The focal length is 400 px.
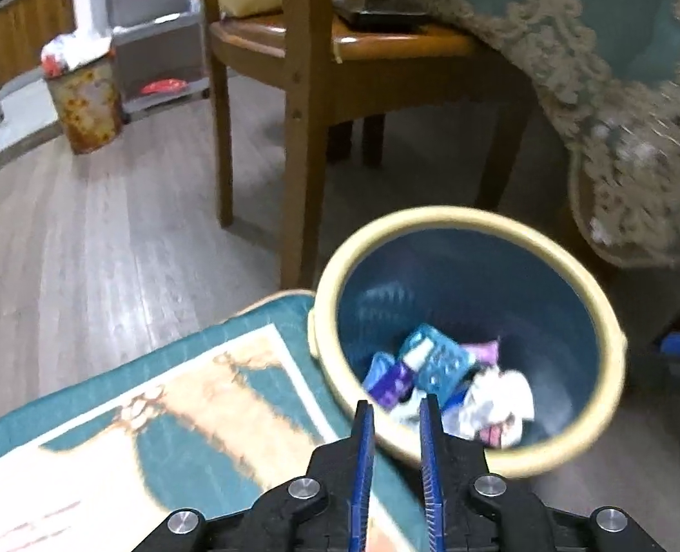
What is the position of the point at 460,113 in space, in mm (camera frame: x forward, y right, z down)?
(1179, 375, -540)

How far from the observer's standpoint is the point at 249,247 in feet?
2.377

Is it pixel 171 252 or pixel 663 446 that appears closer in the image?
pixel 663 446

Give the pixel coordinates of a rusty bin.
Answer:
(86,107)

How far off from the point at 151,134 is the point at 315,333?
1.104 m

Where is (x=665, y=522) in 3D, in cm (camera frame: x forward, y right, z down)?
(34.7, 46.8, 35.8)

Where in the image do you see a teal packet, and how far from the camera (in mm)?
(439,365), 423 mm

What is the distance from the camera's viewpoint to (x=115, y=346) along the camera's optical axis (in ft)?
1.884

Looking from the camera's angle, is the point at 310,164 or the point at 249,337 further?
the point at 310,164

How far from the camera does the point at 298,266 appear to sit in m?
0.491

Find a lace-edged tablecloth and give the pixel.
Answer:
[656,81]

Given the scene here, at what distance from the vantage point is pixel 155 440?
0.252 meters

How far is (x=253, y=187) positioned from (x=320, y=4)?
61.6cm

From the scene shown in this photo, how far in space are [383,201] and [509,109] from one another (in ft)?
1.194

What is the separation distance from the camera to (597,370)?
268 millimetres

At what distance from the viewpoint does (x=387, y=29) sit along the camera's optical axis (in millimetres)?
334

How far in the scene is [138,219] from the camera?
79.3 cm

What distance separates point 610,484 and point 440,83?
57.5 cm

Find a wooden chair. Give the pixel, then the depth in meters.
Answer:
(302, 81), 0.325 meters

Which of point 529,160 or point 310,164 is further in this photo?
point 529,160

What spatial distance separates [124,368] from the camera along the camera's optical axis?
0.288 m
